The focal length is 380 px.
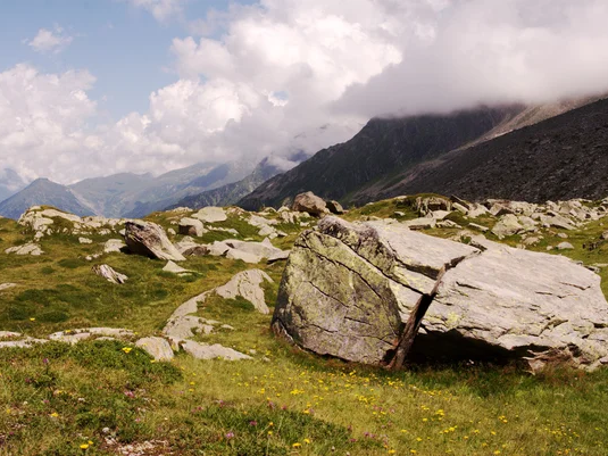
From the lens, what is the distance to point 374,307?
20578 millimetres

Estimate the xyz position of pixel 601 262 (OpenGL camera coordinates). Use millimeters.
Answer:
(35871, -4140, -46011)

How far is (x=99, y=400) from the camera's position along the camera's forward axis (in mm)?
10120

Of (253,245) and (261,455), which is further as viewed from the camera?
(253,245)

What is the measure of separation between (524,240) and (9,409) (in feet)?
233

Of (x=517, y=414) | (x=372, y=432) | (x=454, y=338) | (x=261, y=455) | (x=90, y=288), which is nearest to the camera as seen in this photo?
(x=261, y=455)

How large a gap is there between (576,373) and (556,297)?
407 centimetres

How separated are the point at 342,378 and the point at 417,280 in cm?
662

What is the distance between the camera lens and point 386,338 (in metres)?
19.8

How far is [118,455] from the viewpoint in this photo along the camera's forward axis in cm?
803

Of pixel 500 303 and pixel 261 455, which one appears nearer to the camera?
pixel 261 455

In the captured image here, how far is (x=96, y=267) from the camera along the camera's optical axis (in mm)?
39583

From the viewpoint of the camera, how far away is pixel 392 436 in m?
11.5

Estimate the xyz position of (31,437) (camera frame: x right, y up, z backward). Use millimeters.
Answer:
(-5651, -4336, -7849)

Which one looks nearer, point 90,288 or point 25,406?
point 25,406

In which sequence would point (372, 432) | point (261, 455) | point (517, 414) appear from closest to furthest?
point (261, 455), point (372, 432), point (517, 414)

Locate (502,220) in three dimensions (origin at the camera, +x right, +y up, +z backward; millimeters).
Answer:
(40041, 1550, -76816)

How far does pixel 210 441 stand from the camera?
9119mm

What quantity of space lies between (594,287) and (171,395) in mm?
23616

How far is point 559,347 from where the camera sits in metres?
18.5

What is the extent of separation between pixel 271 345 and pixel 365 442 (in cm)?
1254

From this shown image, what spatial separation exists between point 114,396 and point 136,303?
25.8 meters

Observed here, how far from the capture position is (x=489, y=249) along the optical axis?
25480 mm
